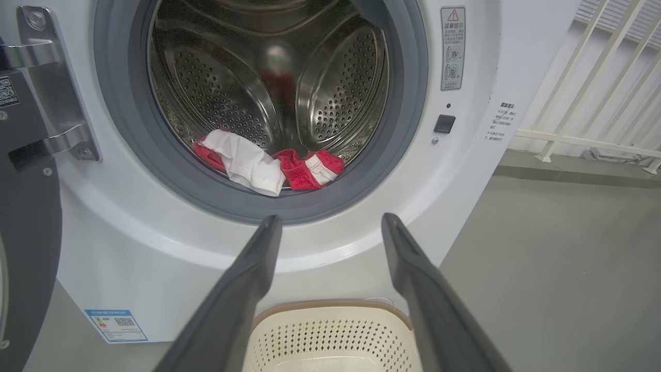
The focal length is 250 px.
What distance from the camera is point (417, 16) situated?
0.241 meters

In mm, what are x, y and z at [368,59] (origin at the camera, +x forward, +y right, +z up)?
(562, 86, 324)

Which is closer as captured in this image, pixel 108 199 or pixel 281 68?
pixel 108 199

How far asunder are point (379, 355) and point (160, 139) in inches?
21.40

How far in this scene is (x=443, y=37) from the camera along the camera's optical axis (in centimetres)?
25.9

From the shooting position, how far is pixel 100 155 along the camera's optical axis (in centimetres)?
26.9

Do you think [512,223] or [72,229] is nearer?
[72,229]

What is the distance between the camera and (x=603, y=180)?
59.11 inches

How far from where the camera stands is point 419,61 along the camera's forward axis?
26.8 centimetres

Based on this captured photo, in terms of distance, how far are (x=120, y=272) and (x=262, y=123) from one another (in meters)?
0.436

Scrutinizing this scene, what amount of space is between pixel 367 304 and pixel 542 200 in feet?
4.299

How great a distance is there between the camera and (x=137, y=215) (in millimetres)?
320

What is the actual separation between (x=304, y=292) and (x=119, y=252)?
0.280 m

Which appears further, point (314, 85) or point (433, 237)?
point (314, 85)

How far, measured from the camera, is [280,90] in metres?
0.599

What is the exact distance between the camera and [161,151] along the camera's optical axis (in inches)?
11.22

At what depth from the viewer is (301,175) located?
0.415m

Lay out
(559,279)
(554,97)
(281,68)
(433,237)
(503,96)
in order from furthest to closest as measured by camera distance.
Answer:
(554,97), (559,279), (281,68), (433,237), (503,96)

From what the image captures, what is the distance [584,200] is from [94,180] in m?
1.963

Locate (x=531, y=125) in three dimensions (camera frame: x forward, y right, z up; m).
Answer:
(1.404, 1.155, 0.445)

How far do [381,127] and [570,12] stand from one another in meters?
0.230

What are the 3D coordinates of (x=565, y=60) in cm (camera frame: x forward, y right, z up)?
(120.2, 119.6, 72.4)

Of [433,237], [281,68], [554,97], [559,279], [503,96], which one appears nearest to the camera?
[503,96]
